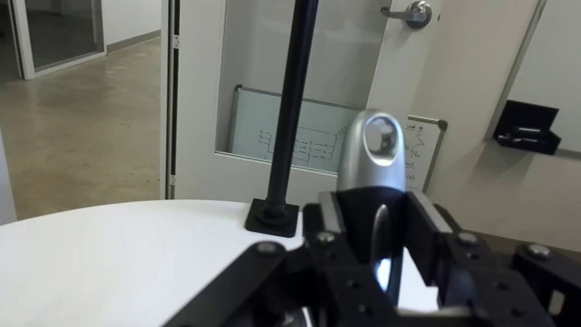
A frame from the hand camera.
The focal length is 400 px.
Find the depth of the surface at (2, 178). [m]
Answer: 0.904 m
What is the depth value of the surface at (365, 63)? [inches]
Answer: 64.9 in
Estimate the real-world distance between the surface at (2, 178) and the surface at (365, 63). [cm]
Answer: 128.7 cm
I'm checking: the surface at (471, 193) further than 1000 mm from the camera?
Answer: yes
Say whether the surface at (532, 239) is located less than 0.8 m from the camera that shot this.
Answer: no
